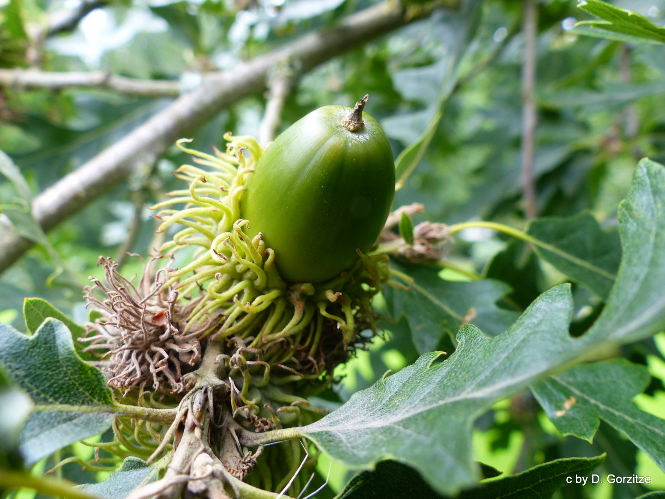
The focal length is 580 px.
From the camera's viewpoint, the closer of the green acorn and the lobed leaf located at <581, 249> is the green acorn.
The z-distance from the camera to the green leaf located at <447, 396> is 0.069 m.
The range from the camera to the surface at <13, 414> is 0.055 m.
Ranking the pale green leaf located at <447, 306> and the dried flower remnant located at <141, 331> by depth, the farther comes out as the pale green leaf.
